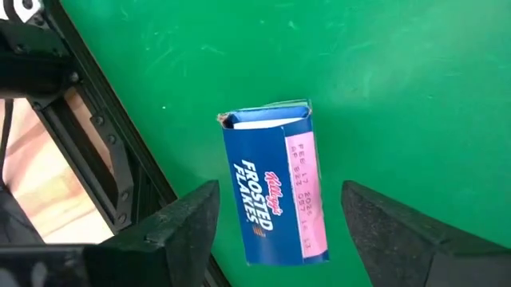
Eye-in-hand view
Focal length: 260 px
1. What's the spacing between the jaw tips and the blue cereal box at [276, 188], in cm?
0.3 cm
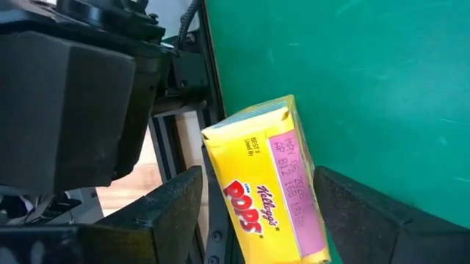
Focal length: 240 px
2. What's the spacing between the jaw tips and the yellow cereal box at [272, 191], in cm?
1.3 cm
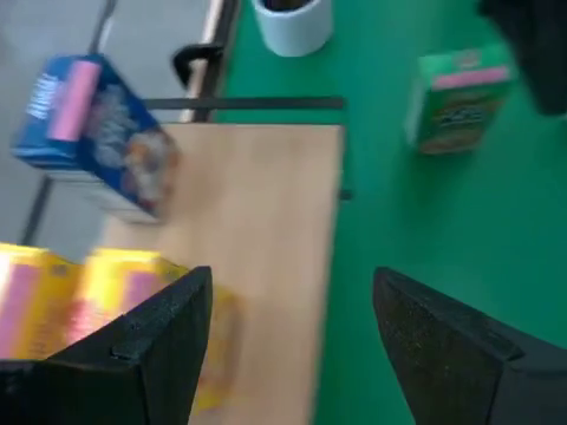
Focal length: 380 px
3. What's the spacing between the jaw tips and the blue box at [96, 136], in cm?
17.7 cm
